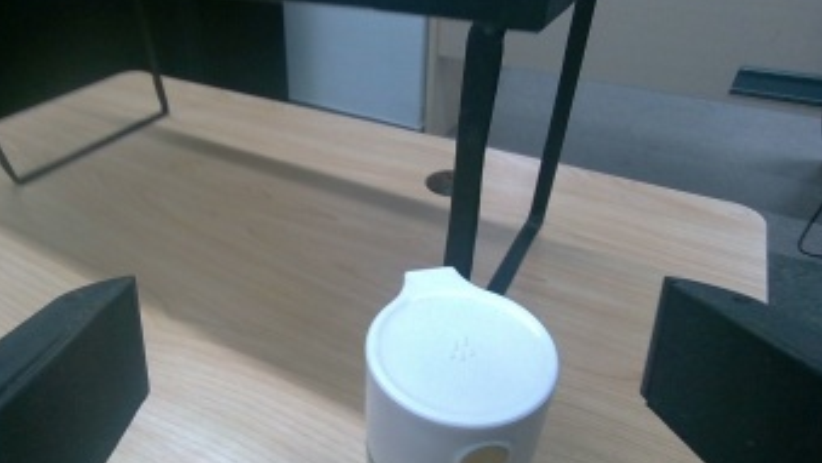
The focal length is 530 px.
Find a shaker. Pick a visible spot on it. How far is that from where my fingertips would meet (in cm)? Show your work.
Where the fingertips would meet: at (387, 290), depth ≈ 11.2 cm
Shaker: at (461, 406), depth ≈ 18.9 cm
Ahead = object depth - fingertip depth = 18.9 - 11.2 = 7.7 cm
Right of the fingertips ≈ 3.3 cm
Down from the fingertips ≈ 4.6 cm
Total distance = √(ahead² + right² + down²) = √(7.7² + 3.3² + 4.6²) = 9.6 cm
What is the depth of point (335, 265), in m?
0.512
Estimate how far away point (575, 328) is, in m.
0.434
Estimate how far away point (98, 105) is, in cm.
86.7
